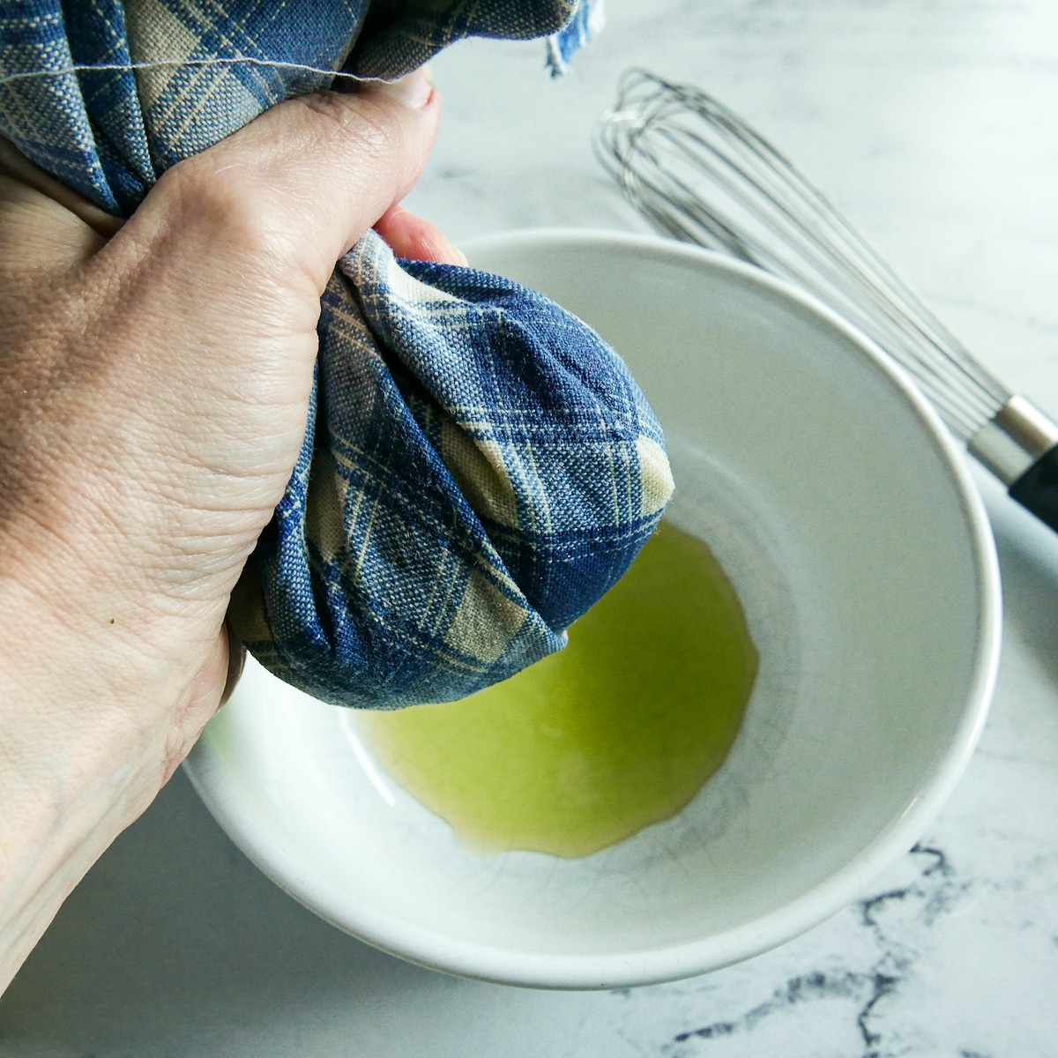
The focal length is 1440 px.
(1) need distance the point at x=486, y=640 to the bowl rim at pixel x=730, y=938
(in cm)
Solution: 8.3 centimetres
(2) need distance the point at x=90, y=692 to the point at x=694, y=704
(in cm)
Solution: 17.9 centimetres
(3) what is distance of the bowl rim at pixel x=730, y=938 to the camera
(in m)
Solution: 0.304 metres
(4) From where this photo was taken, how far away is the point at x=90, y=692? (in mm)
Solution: 277 millimetres
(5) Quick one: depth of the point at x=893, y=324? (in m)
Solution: 0.449 metres
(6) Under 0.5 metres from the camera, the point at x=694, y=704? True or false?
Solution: true
